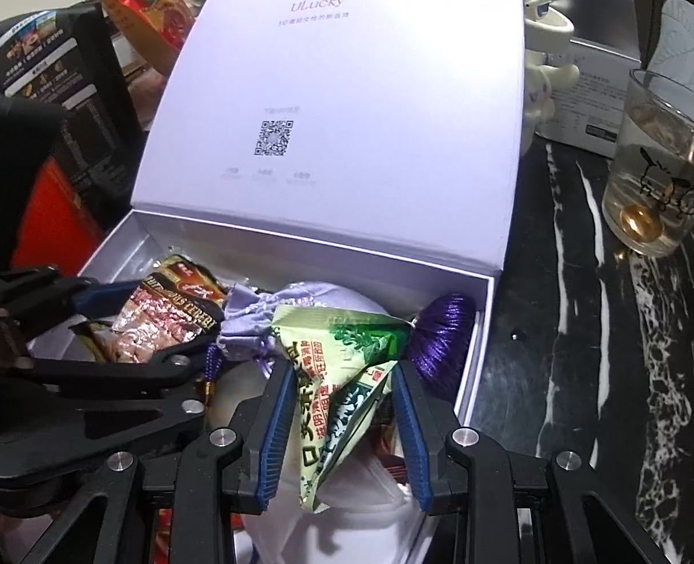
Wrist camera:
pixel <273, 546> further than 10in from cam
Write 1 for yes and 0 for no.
0
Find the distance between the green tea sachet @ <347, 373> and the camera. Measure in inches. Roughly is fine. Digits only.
4
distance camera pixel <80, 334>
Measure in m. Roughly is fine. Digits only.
0.13
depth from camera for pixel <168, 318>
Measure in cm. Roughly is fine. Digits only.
14
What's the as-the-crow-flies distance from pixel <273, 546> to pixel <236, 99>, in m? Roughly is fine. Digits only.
0.22
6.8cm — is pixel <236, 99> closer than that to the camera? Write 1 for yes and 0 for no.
0
